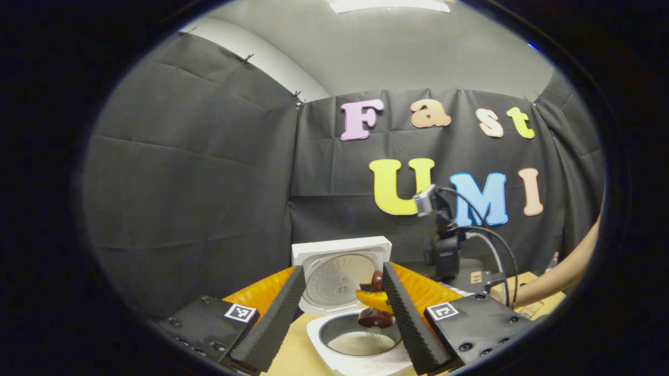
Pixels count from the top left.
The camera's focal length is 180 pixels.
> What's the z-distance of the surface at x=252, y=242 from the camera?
78.7cm
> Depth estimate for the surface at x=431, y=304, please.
6.8cm
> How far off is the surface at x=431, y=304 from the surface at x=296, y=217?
103.2cm
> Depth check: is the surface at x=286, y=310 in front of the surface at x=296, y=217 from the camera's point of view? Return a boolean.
true
